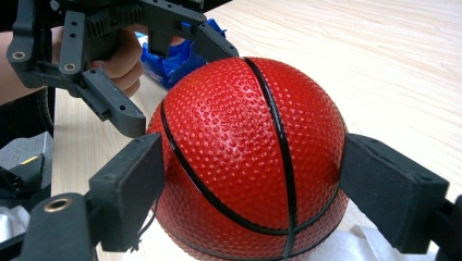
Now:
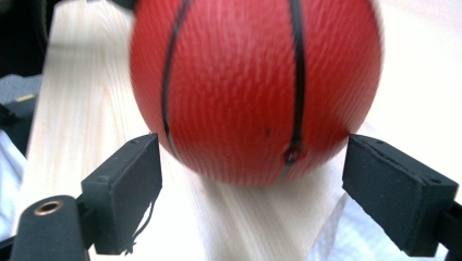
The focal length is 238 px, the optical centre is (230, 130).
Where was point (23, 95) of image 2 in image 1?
[27, 157]
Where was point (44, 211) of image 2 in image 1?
on the gripper
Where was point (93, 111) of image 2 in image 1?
hidden
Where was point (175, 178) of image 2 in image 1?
hidden
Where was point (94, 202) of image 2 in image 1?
on the gripper
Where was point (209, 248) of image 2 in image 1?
out of view
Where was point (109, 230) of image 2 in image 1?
on the gripper
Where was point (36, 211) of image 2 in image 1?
on the gripper
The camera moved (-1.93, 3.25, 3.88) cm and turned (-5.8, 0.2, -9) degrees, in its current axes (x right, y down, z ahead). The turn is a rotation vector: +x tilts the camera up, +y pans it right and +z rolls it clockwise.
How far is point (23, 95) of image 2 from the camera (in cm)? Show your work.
Match in image 1: (27, 157)
Lens distortion: small
Without the rotation = (27, 157) rotated by (5.8, -0.2, 9) degrees = (26, 101)
Disparity in y = 101 - 95 = 6 px, too small to triangulate
Estimated depth: about 128.3 cm
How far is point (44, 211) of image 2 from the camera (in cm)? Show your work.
Match in image 1: it moves with the camera, so can't triangulate
Estimated depth: about 5.6 cm
